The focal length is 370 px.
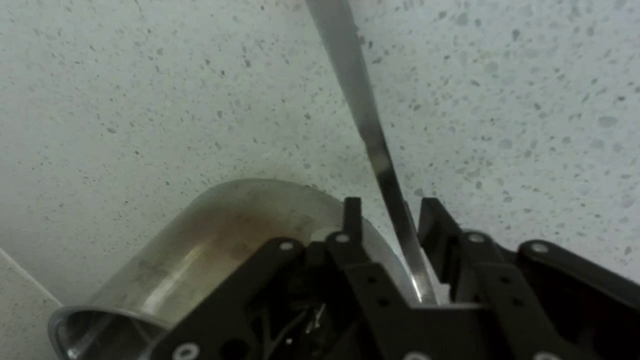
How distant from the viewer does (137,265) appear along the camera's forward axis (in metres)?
0.158

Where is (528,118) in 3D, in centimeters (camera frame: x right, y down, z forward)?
(8.1, -2.5, 14.5)

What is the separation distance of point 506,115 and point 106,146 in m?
0.245

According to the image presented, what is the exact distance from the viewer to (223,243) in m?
0.159

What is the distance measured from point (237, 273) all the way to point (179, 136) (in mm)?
141

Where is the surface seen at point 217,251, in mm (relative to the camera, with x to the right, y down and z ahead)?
(-44, 30, 155)

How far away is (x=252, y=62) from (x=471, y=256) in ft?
0.420

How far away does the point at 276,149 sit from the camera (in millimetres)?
199

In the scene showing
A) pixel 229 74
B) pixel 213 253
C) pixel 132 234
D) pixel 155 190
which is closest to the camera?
pixel 213 253

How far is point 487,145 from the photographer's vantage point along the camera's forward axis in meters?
0.157

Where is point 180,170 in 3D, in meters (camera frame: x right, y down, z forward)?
(-0.092, -0.007, 0.238)

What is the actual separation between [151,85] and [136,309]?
0.419ft

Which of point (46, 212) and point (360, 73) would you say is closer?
point (360, 73)

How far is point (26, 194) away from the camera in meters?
0.333

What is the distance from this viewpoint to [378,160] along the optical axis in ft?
0.588

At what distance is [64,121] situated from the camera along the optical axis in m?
0.253

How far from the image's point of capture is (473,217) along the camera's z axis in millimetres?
178

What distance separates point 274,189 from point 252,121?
0.124 feet

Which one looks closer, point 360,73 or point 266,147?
point 360,73

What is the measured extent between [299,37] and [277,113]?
1.59 inches

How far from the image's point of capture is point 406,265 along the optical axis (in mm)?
210

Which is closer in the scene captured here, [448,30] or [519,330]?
[519,330]

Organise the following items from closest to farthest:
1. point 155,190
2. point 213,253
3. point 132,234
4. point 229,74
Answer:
point 213,253 → point 229,74 → point 155,190 → point 132,234
